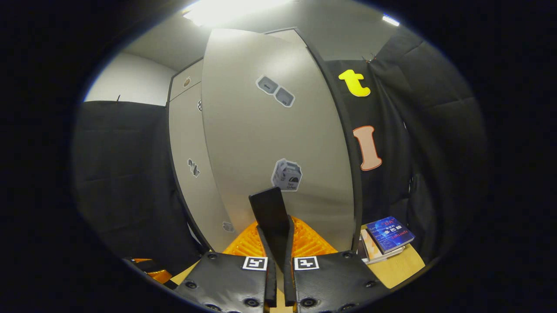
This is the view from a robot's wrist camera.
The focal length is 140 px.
**Question:** Say the depth of the spot at pixel [366, 188]. Give it in cm. Answer in JSON.
**Answer:** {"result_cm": 77.2}

**Question:** What's the camera's distance to the spot at pixel [384, 215], in cm? Answer in JSON.
**Answer:** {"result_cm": 74.4}

**Question:** From this vantage point, how far off is the spot at pixel [365, 132], in cm? Answer in JSON.
**Answer:** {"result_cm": 75.9}

**Question:** If I'm looking through this camera, how far away is the spot at pixel [356, 85], in cm? Answer in JSON.
**Answer:** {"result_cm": 75.5}

